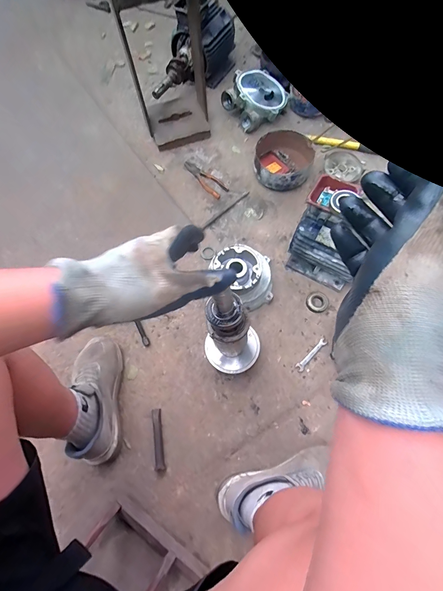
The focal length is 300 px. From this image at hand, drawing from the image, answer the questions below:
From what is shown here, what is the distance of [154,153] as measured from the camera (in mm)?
1088

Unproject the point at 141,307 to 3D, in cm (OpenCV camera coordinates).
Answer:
(-7.0, 1.1, 26.6)

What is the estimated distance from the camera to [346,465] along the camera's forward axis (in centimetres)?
16.8

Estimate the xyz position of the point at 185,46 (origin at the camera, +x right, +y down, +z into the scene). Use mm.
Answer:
(-129, -903, 1102)

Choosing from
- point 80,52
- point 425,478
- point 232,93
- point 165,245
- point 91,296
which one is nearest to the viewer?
point 425,478

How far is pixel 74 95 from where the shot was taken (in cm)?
109.6

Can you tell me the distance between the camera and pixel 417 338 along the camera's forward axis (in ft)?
0.49

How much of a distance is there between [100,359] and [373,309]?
73.1 centimetres

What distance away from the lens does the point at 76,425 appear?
0.61 meters

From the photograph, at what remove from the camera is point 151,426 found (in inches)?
29.86

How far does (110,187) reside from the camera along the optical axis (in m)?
0.99

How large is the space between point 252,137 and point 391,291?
1.14 m

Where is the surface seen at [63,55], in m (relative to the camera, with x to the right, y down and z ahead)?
(-0.667, -1.010, 1.282)

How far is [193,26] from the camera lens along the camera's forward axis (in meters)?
0.86

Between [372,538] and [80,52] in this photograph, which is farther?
[80,52]

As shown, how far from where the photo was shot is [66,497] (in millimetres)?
715

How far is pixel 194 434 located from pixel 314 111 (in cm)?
116.3

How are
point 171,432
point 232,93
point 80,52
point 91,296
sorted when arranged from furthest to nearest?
point 80,52 → point 232,93 → point 171,432 → point 91,296

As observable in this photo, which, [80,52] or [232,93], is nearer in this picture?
[232,93]

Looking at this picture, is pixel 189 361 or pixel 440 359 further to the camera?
pixel 189 361

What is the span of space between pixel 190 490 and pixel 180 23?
1.44 meters

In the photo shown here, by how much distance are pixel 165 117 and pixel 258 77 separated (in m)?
0.37

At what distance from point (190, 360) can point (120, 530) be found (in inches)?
16.06
